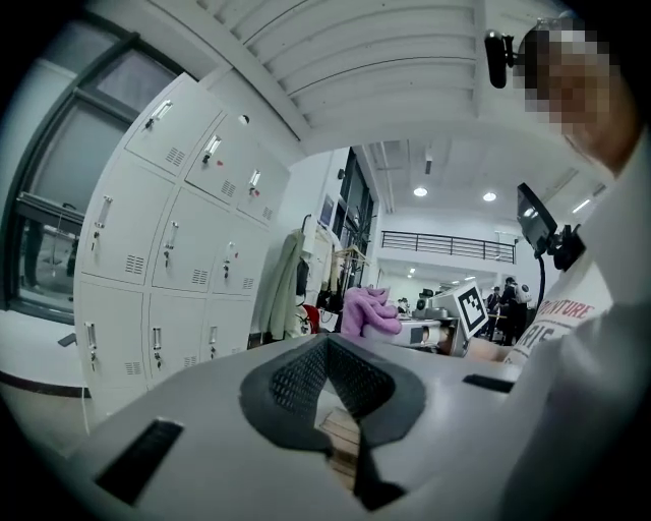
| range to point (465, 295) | 16.9 centimeters |
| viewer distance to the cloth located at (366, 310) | 16.5 centimeters |
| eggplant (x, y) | No eggplant in this image |
